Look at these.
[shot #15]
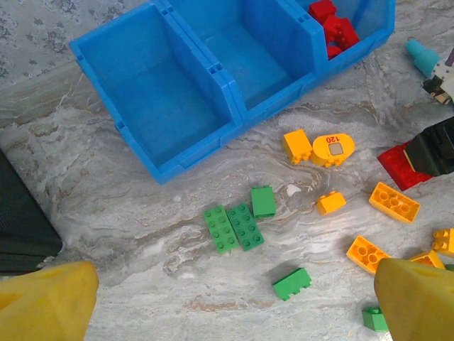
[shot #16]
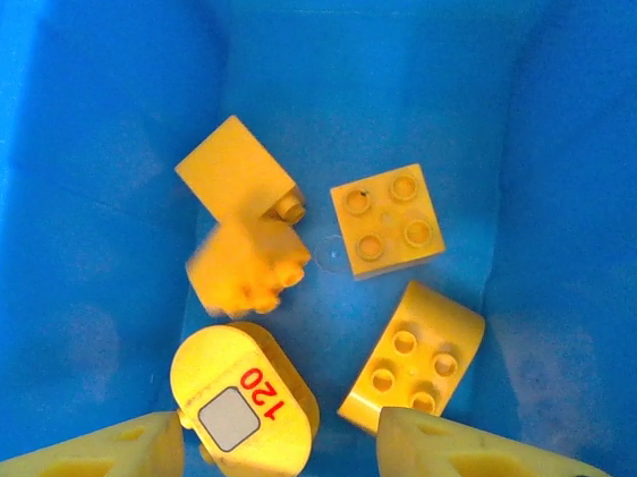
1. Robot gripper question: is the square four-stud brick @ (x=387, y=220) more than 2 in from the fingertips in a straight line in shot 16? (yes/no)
Yes
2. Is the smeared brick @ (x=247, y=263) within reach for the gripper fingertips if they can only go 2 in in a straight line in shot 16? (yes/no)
No
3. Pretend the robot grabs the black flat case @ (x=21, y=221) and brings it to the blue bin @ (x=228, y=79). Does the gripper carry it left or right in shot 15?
Right
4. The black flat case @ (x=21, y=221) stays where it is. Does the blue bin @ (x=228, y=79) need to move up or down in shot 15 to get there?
Down
